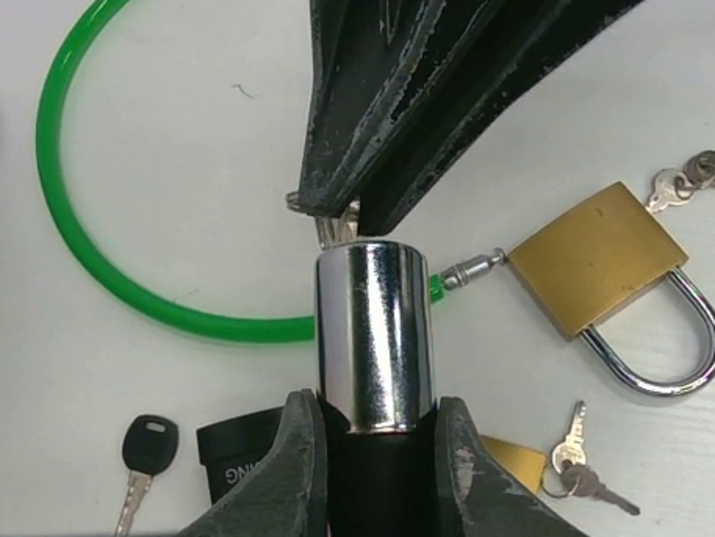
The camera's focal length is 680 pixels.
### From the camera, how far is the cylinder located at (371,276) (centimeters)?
roughly 13.2 centimeters

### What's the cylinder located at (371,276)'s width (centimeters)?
roughly 2.2 centimeters

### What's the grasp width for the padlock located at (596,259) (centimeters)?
roughly 6.0 centimeters

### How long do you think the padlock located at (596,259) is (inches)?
roughly 3.9 inches

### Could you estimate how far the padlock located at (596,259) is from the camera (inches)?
roughly 12.2 inches

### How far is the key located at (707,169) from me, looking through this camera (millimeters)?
roughly 330 millimeters

